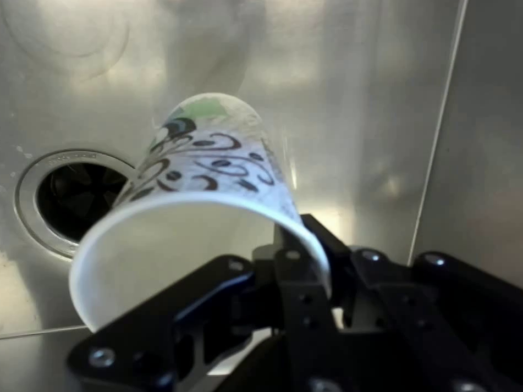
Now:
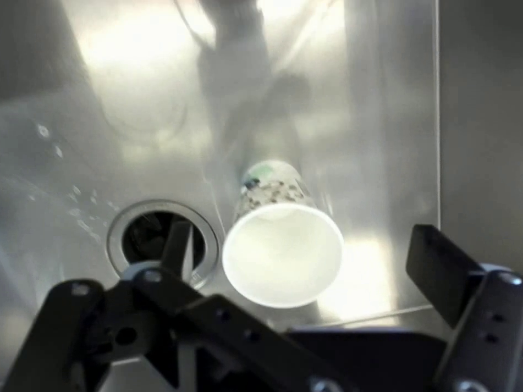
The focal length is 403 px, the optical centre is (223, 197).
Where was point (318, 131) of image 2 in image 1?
[296, 82]
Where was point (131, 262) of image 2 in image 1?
[48, 221]
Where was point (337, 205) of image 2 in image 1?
[304, 173]
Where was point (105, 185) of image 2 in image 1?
[12, 123]
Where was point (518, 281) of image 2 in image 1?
on the gripper
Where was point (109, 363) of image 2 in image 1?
on the gripper
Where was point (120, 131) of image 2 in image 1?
[32, 51]
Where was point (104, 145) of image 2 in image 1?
[9, 69]
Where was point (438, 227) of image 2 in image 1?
[408, 205]
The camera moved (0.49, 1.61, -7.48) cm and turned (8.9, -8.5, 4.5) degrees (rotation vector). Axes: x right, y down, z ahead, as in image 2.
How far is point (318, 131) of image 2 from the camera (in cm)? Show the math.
Match in image 1: (296, 82)
Lens distortion: small
Without the rotation = (296, 82) rotated by (-8.9, 8.5, -4.5) degrees = (349, 137)
Shift in x = 349 - 318 = 31 px
Pixels from centre = 349 - 223 = 126 px
Depth = (focal length * move right - pixels from centre * move ahead) / shift = (403 * 0.49 - 126 * (-7.48)) / 31 = (197.47 - (-942.48)) / 31 = 1139.95 / 31 = 36.8 cm
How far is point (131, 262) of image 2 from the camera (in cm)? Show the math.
Match in image 1: (48, 221)
Lens distortion: small
Without the rotation = (48, 221) rotated by (-8.9, 8.5, -4.5) degrees = (117, 293)
Shift in y = 293 - 262 = 31 px
Pixels from centre = 293 - 197 = 96 px
Depth = (focal length * move down - pixels from centre * move ahead) / shift = (403 * 1.61 - 96 * (-7.48)) / 31 = (648.83 - (-718.08)) / 31 = 1366.91 / 31 = 44.1 cm
